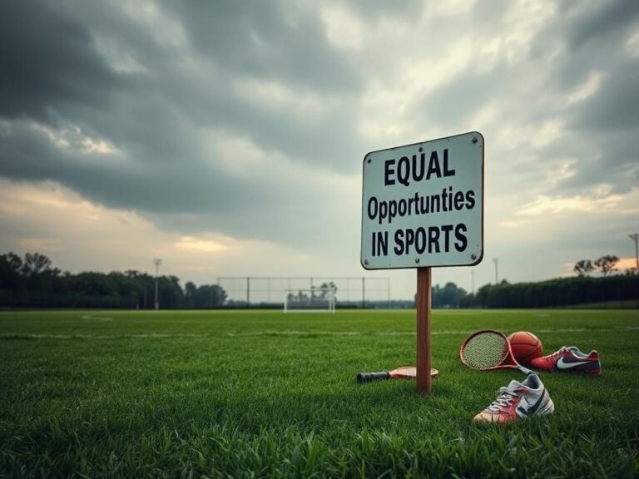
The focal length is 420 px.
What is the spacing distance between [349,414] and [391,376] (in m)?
1.55

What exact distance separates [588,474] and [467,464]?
50 cm

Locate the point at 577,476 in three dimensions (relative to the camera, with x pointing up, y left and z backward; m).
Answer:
(-1.00, -1.09, -1.78)

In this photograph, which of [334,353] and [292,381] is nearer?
[292,381]

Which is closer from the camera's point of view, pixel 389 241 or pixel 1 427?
pixel 1 427

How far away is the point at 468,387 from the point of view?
374 centimetres

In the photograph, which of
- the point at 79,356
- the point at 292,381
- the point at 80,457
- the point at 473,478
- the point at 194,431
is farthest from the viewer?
the point at 79,356

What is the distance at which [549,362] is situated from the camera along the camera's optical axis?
4.91 metres

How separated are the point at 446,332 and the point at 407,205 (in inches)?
374

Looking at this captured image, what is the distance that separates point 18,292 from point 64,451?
75662mm

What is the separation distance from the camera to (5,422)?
2.73 metres

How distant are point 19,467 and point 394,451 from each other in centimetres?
173

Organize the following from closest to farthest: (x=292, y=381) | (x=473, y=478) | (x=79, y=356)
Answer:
(x=473, y=478) < (x=292, y=381) < (x=79, y=356)

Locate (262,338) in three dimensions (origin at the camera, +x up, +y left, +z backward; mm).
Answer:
(-2363, 1366, -10133)

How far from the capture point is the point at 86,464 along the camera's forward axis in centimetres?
195

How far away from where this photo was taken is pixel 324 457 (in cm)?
197

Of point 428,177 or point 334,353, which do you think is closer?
point 428,177

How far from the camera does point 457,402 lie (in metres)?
3.11

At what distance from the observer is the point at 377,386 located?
379 centimetres

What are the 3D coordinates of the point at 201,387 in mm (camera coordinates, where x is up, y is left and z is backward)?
(-1374, 1089, -3912)

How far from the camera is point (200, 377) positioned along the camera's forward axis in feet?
14.7

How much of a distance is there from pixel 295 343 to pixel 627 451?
6.81 m

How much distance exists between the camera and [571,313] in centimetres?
3094
